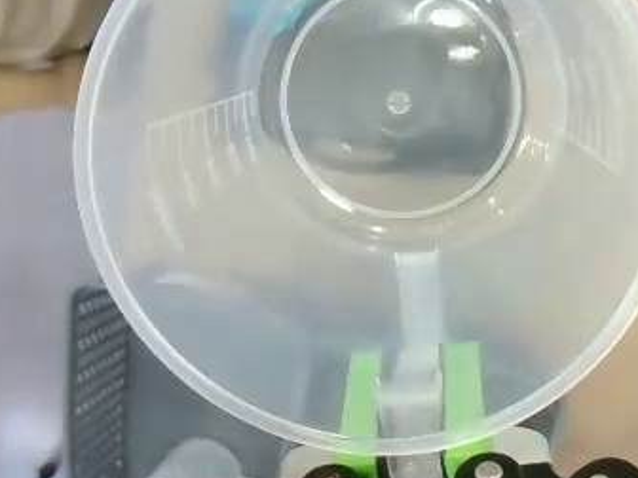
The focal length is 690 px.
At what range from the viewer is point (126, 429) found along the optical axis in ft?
2.477

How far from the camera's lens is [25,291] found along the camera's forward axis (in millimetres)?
1835

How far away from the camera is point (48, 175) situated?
1.763 metres

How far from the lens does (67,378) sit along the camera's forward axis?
624 millimetres

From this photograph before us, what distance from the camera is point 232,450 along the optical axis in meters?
0.732

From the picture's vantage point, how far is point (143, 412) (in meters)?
0.750
